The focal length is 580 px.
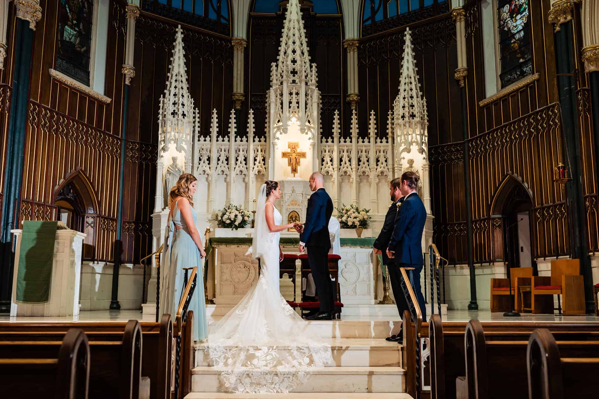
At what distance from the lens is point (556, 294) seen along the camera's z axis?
939cm

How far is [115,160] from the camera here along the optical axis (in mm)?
12242

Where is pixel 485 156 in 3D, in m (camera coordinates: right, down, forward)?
(3.86, -0.90, 11.95)

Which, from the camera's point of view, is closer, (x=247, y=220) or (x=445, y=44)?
(x=247, y=220)

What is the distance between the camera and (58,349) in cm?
323

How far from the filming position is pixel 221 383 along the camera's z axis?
4.96 metres

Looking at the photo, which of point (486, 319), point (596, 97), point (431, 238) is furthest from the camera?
point (431, 238)

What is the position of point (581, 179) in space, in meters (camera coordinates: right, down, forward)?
(4.68, -0.33, 9.53)

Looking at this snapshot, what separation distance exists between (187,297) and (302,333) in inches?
50.1

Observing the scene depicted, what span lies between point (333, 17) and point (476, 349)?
1273 centimetres

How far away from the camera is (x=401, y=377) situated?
5035mm

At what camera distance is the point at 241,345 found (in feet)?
17.4

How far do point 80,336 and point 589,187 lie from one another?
29.7 ft

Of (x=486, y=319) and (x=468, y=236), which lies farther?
(x=468, y=236)

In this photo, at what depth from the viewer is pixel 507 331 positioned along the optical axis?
4.61 metres

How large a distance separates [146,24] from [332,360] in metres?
10.3

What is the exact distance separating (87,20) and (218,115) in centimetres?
347

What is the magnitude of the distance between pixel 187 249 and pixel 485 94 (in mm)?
8610

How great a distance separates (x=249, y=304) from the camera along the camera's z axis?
5992mm

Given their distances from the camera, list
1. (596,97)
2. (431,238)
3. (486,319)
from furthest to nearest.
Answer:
(431,238), (596,97), (486,319)

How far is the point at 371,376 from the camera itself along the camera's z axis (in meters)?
5.00

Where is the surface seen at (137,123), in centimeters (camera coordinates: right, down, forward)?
(-355, -167, 1272)

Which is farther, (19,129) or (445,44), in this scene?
(445,44)
